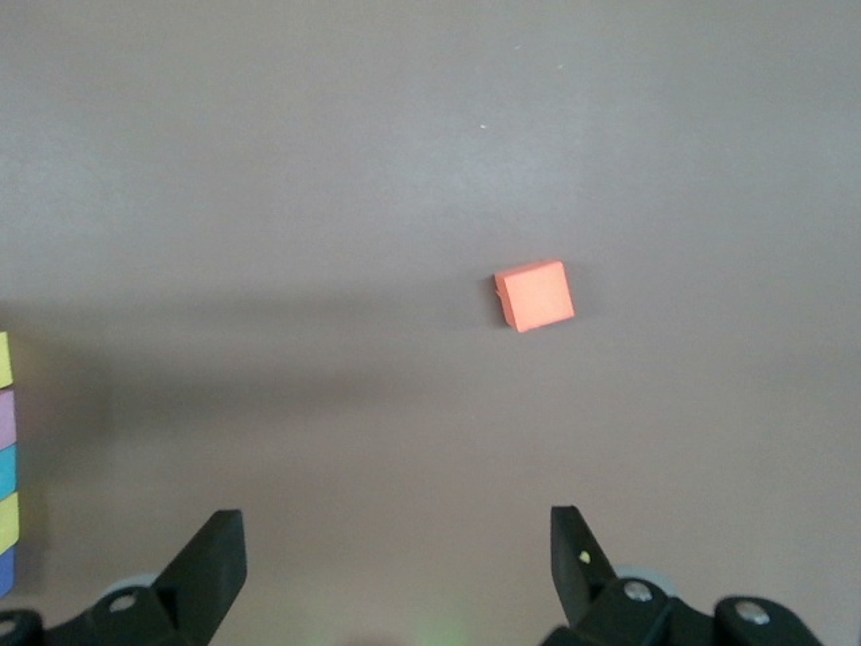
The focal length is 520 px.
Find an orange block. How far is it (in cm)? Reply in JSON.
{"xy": [533, 292], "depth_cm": 53.1}
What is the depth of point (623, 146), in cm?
56.5
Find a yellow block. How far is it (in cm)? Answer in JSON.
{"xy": [4, 337], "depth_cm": 56.4}
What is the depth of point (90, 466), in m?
0.603
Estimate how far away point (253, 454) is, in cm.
61.1
